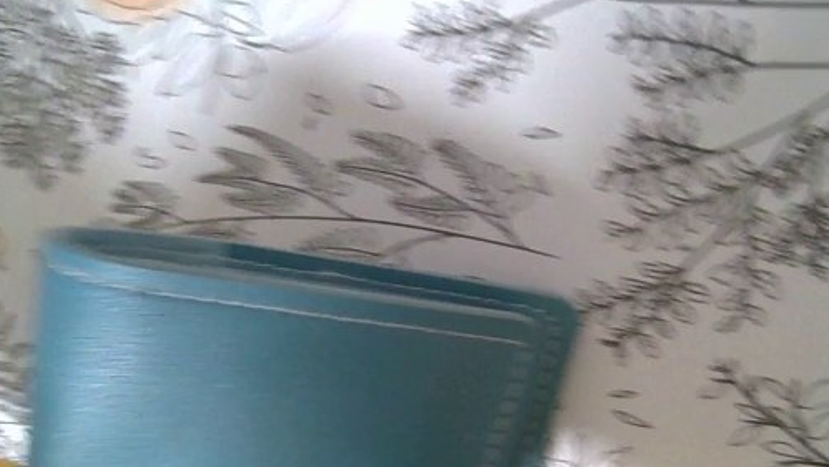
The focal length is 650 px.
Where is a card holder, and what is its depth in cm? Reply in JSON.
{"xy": [243, 403], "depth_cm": 9.1}
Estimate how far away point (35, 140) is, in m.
0.156
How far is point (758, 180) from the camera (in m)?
0.093
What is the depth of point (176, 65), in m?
0.133
